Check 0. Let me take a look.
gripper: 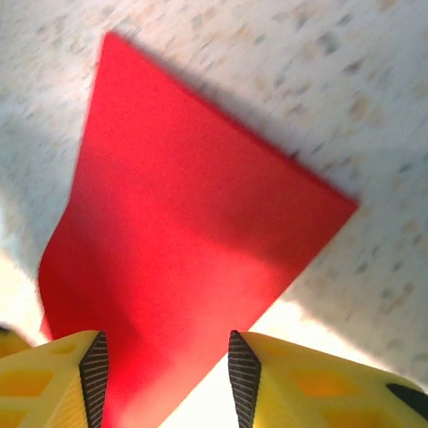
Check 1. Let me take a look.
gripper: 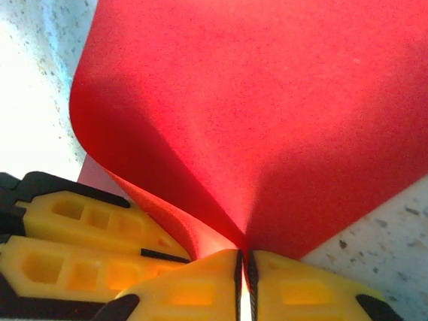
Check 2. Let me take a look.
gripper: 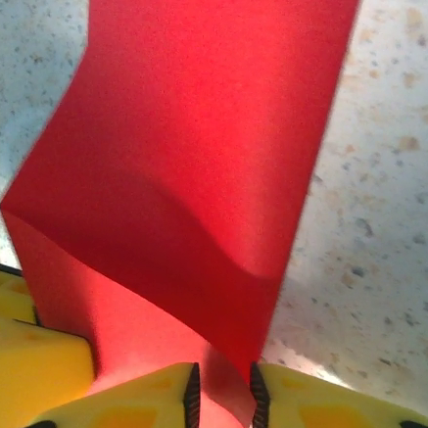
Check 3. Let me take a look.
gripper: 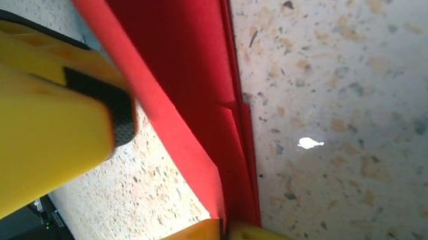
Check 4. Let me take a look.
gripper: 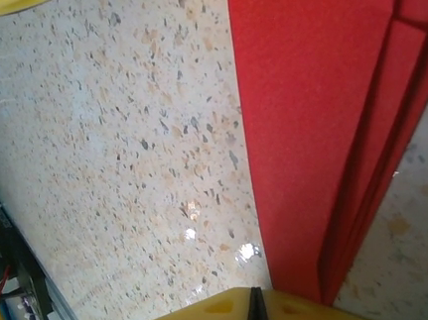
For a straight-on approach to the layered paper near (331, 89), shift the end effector 11 mm right and 55 mm up.
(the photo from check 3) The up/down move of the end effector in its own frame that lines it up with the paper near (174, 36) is 58 mm up.
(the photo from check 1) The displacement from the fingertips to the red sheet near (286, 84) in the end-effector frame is 8 mm right, 58 mm up and 5 mm back.
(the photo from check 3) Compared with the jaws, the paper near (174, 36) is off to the left.
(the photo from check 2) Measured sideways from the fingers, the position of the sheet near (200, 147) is 7 mm left.
